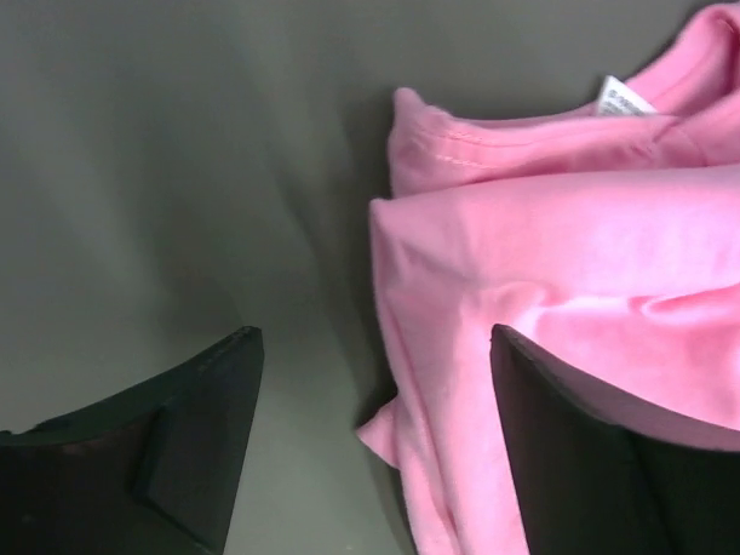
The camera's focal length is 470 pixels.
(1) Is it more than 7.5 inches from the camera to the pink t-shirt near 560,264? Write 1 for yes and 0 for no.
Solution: 0
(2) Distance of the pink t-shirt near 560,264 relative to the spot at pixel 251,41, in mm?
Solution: about 115 millimetres
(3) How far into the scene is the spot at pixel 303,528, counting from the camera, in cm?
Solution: about 18.1 centimetres
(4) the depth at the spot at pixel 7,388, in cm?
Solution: about 13.7 centimetres
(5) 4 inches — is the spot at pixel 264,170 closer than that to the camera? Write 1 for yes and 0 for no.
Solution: 0
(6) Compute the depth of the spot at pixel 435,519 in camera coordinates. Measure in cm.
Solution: about 17.8 centimetres
